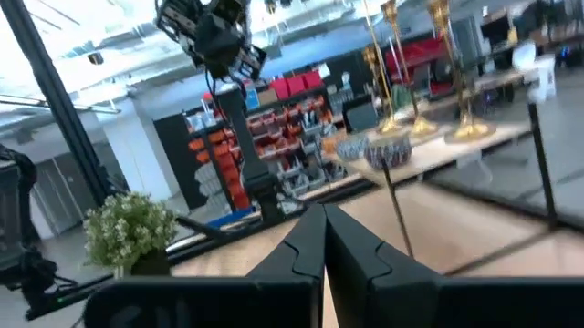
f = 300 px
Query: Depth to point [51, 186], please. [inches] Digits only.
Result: 173.5
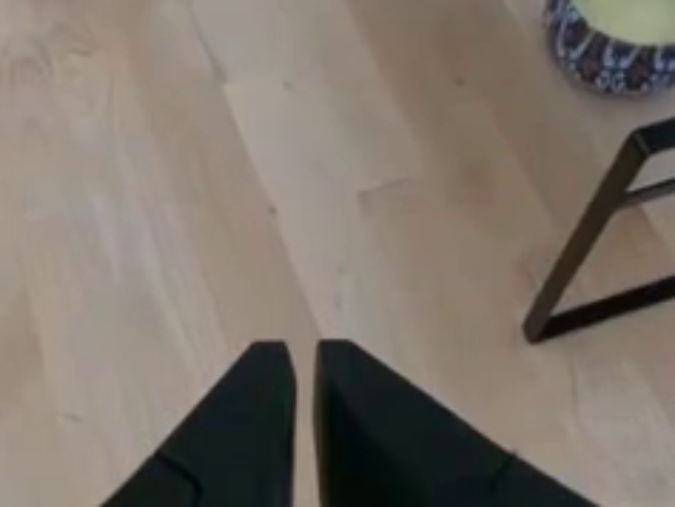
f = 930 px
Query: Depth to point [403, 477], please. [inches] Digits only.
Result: 2.8
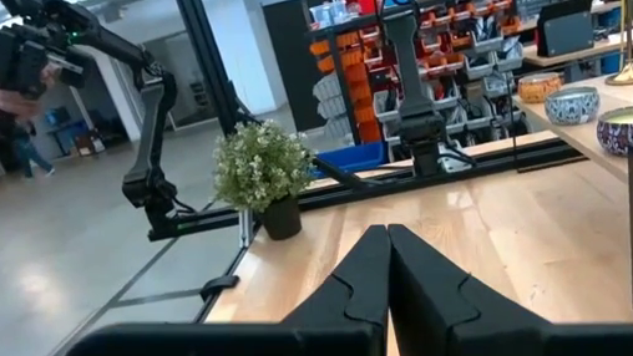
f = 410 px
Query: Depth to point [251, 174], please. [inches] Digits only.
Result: 26.2
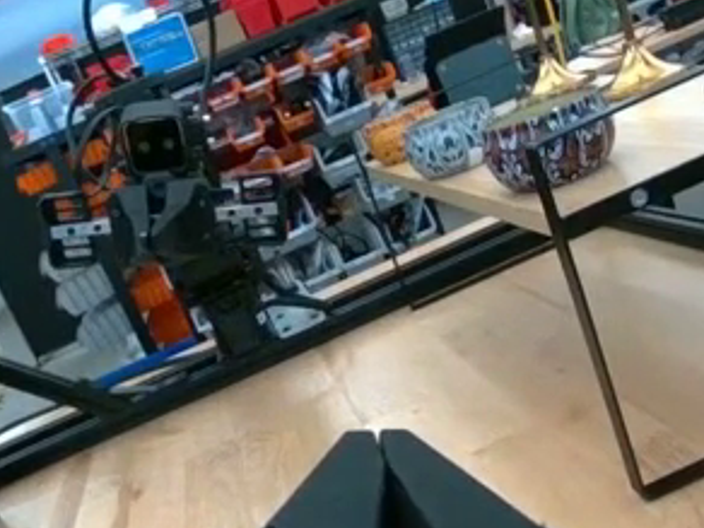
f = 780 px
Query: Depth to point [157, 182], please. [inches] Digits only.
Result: 23.0
